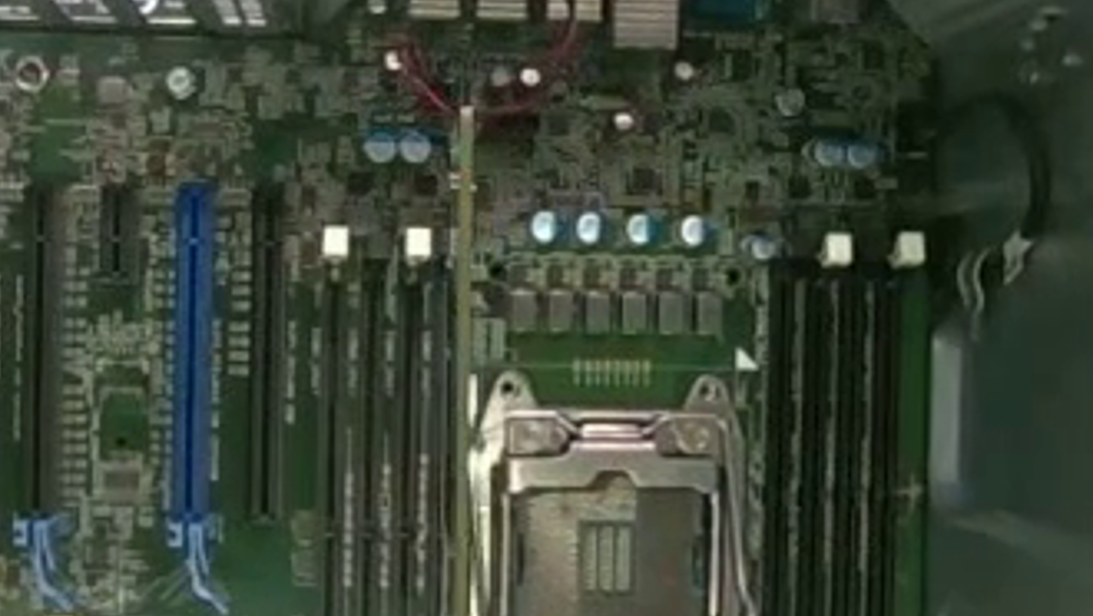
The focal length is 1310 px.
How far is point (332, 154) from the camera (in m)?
0.364
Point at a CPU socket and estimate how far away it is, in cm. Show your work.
Location: (614, 594)
Opposite edges: (483, 555), (744, 550)
Size in pixels = √((744 − 483)² + (555 − 550)²) = 261 px
Real size ≈ 7.4 cm
Distance from the camera = focal length × real size ÷ size in pixels = 1310 × 7.4 ÷ 261 = 37.1 cm
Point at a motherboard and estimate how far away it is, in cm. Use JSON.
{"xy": [283, 425], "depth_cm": 36.3}
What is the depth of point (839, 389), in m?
0.368
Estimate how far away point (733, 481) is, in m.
0.365
